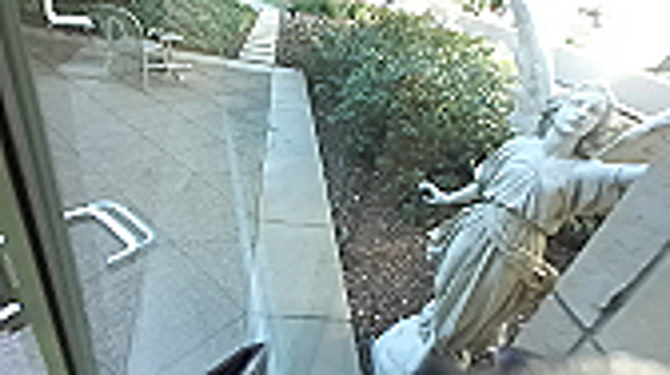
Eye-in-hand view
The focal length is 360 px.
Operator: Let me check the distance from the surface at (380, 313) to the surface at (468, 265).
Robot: ~76.2 centimetres
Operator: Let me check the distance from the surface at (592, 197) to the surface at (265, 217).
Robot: ~139.8 centimetres
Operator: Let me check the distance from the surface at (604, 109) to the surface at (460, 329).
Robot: ~72.6 centimetres
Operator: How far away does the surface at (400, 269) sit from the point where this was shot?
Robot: ~195.7 centimetres
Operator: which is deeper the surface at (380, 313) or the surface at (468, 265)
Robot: The surface at (380, 313)
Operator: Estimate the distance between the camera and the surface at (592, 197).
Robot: ~90.8 centimetres
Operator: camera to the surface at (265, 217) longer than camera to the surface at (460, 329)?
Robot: Yes
